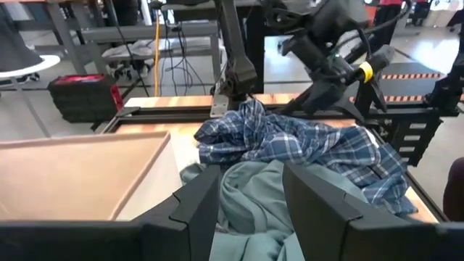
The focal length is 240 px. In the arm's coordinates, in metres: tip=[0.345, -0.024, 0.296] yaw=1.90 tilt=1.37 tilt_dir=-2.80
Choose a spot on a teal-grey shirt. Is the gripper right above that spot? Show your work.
Teal-grey shirt: pixel (254, 211)
Going straight down, the gripper lands: below the picture
Offset right in the picture ≈ 0.009 m
Offset up in the picture ≈ 0.151 m
Picture right, in the arm's axes = (cos(yaw), sin(yaw)) = (cos(1.90), sin(1.90)) = (-0.323, 0.946)
Picture up, in the arm's axes = (-sin(yaw), cos(yaw)) = (-0.946, -0.323)
Move = offset right × picture right + offset up × picture up = 0.009 × (-0.323, 0.946) + 0.151 × (-0.946, -0.323) = (-0.146, -0.040) m
New position = tip + move = (0.345, -0.024) + (-0.146, -0.040) = (0.199, -0.064) m
Distance to move = √((-0.146)² + (-0.040)²) = 0.151 m
Lined up (within 0.02 m)? 0.151 ≥ 0.02, so no
